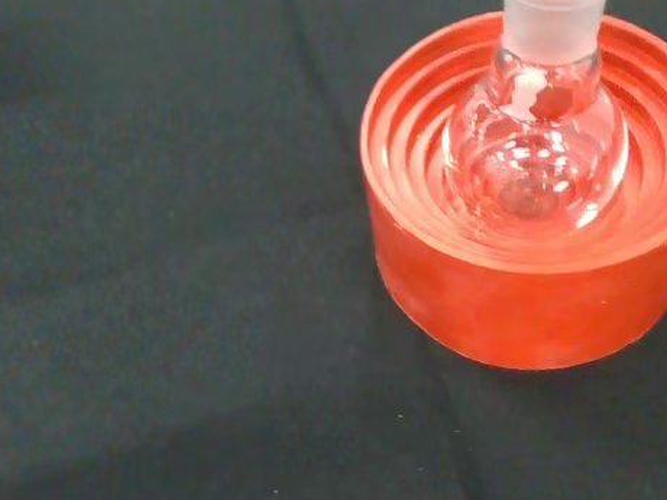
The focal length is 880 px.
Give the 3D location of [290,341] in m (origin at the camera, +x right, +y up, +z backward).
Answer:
(-0.013, -0.027, -0.262)

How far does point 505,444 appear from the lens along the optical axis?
0.771ft

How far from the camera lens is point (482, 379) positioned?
247 mm

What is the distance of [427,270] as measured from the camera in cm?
22.8

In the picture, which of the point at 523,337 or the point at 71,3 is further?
the point at 71,3

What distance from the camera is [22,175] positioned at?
31.5 centimetres

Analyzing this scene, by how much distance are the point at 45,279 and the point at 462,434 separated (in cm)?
14.1

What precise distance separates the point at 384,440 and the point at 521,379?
4.2cm

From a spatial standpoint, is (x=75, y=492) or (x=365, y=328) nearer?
(x=75, y=492)

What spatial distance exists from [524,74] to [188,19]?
0.181 meters

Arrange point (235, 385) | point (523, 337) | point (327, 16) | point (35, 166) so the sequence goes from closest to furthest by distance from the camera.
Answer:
point (523, 337), point (235, 385), point (35, 166), point (327, 16)

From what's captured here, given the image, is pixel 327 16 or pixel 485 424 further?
pixel 327 16

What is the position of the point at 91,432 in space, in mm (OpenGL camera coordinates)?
(-68, -52, -252)

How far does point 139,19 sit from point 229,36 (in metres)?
0.040

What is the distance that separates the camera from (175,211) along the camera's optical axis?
0.297 meters

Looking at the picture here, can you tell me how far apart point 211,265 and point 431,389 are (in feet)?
0.271

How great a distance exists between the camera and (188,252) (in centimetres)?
28.6

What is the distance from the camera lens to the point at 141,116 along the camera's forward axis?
32.6cm

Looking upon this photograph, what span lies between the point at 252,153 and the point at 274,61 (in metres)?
0.047

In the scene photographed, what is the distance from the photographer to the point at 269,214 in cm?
29.2

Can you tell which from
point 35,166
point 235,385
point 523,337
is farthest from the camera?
point 35,166

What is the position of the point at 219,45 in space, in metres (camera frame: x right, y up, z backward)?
(-0.044, 0.079, -0.344)

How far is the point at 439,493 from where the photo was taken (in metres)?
0.229
